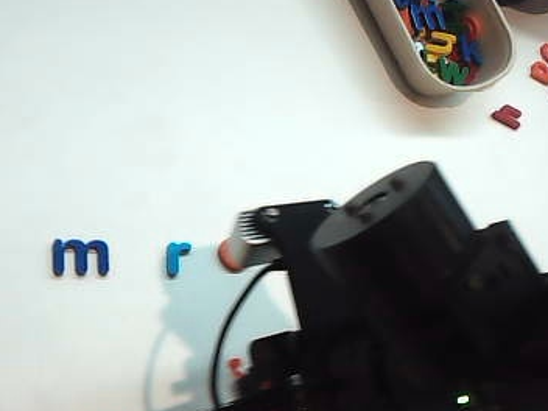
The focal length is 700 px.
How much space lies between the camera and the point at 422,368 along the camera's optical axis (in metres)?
0.27

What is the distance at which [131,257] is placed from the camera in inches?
19.20

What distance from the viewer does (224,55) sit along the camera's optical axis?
22.88 inches

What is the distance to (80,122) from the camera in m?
0.51

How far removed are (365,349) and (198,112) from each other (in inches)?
11.26

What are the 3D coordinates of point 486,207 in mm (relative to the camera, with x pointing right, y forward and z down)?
(192, 623, 1)

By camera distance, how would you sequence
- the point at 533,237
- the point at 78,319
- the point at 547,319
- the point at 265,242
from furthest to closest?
the point at 533,237 > the point at 78,319 > the point at 265,242 > the point at 547,319

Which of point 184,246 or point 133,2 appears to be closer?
point 184,246

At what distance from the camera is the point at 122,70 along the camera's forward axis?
0.54 m

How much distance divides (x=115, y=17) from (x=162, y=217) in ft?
0.53

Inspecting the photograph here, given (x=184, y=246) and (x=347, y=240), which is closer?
(x=347, y=240)

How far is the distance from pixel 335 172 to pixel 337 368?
0.27 metres

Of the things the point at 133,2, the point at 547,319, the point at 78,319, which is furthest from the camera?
the point at 133,2

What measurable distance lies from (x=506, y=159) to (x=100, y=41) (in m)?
0.37

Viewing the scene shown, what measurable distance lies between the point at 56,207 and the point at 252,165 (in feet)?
0.47

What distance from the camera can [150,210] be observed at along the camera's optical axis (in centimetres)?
50.6

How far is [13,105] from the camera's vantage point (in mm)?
501

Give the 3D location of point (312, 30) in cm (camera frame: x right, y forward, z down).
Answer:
(3.4, 62.6, -15.1)

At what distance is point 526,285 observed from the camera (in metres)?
0.26

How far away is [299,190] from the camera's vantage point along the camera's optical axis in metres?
0.56

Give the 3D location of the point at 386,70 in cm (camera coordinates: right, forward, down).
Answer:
(10.2, 64.1, -12.2)

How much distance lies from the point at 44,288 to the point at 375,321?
0.861 feet

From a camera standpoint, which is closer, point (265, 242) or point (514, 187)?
point (265, 242)
